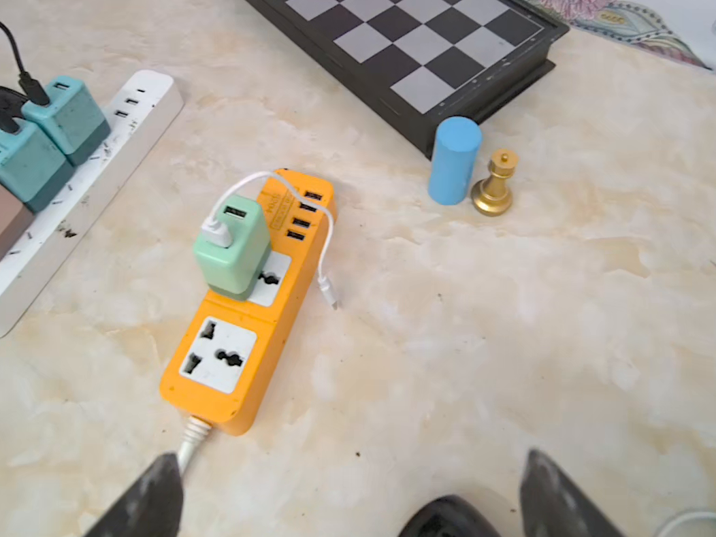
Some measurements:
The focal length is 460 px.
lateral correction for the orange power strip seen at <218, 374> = left
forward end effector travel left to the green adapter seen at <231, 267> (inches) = 5.7
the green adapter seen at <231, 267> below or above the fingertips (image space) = above
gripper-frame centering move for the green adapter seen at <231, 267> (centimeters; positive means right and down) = -6.5, 3.9
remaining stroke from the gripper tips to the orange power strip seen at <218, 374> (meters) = 0.130
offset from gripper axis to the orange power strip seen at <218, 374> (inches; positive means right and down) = -3.0, 3.7
